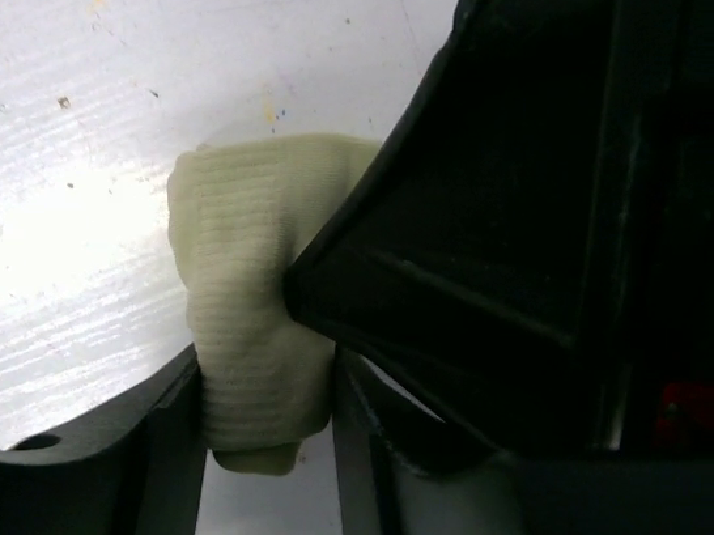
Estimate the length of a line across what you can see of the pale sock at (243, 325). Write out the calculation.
Real size ≈ 8.2 cm
Edges: (218, 463), (278, 138)
Size in the image = √((278 - 218)² + (463 - 138)²) = 330 px
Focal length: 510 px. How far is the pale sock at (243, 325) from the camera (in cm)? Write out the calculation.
Distance from the camera = focal length × real size / size in the image = 510 × 8.2 / 330 = 12.7 cm
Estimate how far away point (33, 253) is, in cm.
14.6
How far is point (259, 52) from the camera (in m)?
0.15
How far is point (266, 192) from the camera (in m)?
0.12
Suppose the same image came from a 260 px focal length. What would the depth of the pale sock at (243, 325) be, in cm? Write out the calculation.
Distance from the camera = focal length × real size / size in the image = 260 × 8.2 / 330 = 6.5 cm
